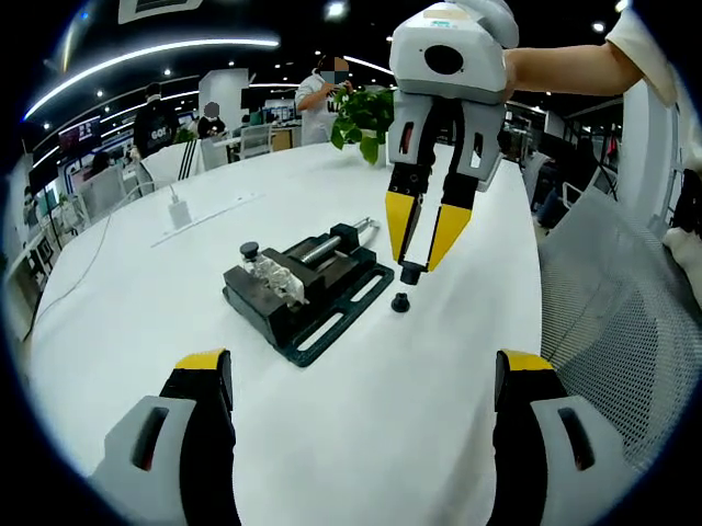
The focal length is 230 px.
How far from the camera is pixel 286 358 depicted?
6.75 inches

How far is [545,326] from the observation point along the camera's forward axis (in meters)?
0.212

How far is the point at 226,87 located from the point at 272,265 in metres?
6.333

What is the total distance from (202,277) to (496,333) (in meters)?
0.348

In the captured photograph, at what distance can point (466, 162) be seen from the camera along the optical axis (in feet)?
0.428

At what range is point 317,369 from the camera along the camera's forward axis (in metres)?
0.166

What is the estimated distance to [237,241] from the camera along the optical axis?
32.6 centimetres

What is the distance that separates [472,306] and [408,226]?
0.450 feet

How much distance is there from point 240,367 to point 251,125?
434.5cm

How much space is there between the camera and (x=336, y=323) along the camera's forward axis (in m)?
0.199

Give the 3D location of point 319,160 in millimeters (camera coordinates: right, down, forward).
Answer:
(-159, -373, 854)

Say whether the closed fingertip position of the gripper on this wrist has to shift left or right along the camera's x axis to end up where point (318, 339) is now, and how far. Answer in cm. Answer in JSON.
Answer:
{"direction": "left", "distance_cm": 3.8}

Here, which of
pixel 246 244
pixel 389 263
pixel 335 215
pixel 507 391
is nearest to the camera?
pixel 507 391

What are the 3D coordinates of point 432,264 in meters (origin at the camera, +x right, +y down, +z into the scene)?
(0.047, 0.006, 0.147)

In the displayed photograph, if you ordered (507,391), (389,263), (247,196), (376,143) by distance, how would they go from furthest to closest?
1. (376,143)
2. (247,196)
3. (389,263)
4. (507,391)

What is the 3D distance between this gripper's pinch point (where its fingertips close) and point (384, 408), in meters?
0.058

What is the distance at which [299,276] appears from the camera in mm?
193

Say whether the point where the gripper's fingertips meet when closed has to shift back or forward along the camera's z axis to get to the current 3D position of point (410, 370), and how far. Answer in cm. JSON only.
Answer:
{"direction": "forward", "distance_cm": 5.0}

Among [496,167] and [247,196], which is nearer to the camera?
[496,167]

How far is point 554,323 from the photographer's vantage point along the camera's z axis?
19.7cm

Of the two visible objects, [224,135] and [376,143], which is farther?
[224,135]

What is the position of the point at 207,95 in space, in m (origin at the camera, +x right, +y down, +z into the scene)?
(-3.578, -3.739, 3.591)

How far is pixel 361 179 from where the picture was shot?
0.614 meters

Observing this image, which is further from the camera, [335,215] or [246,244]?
[335,215]

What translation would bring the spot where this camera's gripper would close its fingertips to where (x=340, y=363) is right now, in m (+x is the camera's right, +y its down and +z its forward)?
(-0.019, 0.029, 0.057)

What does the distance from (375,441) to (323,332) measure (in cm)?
10.5

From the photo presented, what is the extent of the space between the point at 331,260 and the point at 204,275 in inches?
6.86
